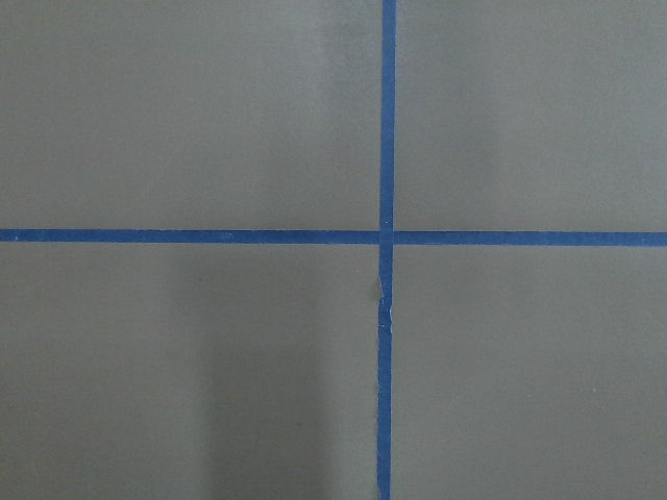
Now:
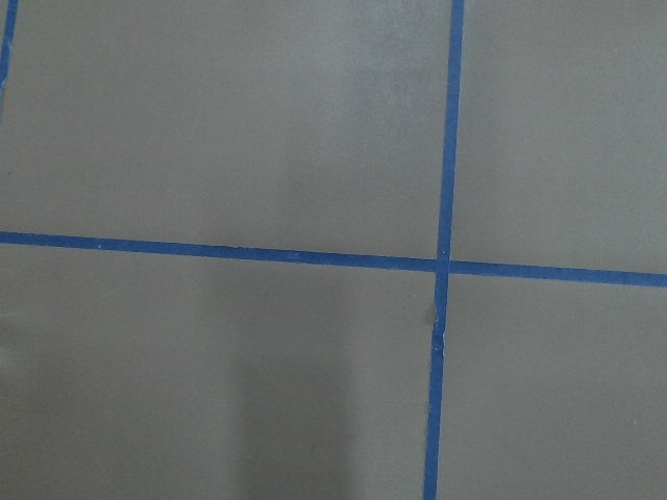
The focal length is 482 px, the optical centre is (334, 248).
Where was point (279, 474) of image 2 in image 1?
[226, 466]
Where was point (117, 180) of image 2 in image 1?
[32, 165]
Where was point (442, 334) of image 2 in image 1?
[389, 310]
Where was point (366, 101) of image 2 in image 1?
[296, 63]
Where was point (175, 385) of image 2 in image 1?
[110, 381]
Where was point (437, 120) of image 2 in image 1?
[373, 79]
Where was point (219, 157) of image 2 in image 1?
[141, 133]
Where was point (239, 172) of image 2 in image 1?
[163, 148]
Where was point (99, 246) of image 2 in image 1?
[19, 237]
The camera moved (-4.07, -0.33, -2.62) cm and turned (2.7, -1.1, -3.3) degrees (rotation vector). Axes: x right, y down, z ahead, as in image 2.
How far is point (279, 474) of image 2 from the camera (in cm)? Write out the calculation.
Same point in image 1: (226, 466)
Lens distortion: small
Without the rotation = (226, 466) rotated by (-2.7, 1.1, 3.3) degrees = (220, 486)
Disparity in x = 220 - 279 = -59 px
Pixels from centre = 220 - 334 = -114 px
Depth = (focal length * move right - pixels from centre * move ahead) / disparity = (482 * (-4.07) - (-114) * (-2.62)) / (-59) = (-1961.74 - 298.68) / (-59) = -2260.42 / (-59) = 38.3 cm
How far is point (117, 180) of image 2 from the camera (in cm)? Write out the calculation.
Same point in image 1: (32, 165)
Lens distortion: small
Without the rotation = (32, 165) rotated by (-2.7, 1.1, 3.3) degrees = (51, 172)
Disparity in x = 51 - 117 = -66 px
Pixels from centre = 51 - 334 = -283 px
Depth = (focal length * move right - pixels from centre * move ahead) / disparity = (482 * (-4.07) - (-283) * (-2.62)) / (-66) = (-1961.74 - 741.46) / (-66) = -2703.2 / (-66) = 41.0 cm
